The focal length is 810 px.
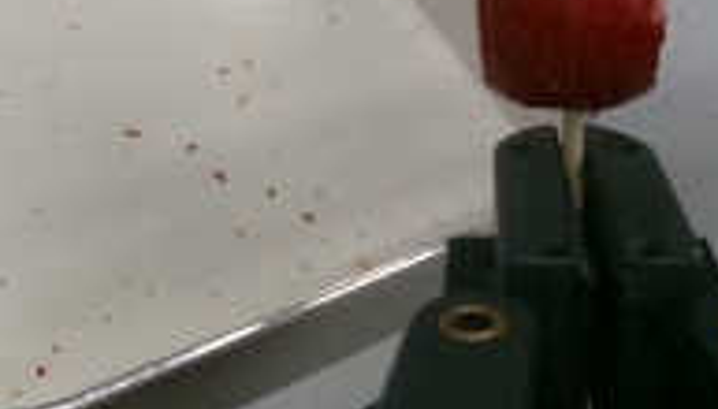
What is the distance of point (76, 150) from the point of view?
16.7 centimetres

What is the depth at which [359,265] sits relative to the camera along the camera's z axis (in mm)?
165

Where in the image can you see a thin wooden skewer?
(571, 139)

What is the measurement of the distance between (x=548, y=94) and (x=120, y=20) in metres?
0.13

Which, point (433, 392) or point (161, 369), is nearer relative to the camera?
point (433, 392)

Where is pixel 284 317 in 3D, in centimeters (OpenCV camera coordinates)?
(-1.2, 1.8, 13.8)

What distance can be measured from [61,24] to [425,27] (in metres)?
0.09

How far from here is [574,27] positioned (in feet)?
0.26

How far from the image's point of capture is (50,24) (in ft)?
0.60

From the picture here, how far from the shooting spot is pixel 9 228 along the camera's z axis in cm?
15.5

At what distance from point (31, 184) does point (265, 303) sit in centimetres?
4.9

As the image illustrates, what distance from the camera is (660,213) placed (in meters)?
0.08

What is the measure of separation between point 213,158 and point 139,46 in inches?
1.35

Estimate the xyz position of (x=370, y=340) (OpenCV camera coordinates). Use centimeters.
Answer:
(0.3, 2.6, 15.9)

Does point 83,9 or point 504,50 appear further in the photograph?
point 83,9

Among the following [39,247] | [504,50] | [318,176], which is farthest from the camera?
[318,176]

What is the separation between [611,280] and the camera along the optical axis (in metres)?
0.08

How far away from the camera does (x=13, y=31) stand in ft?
0.59
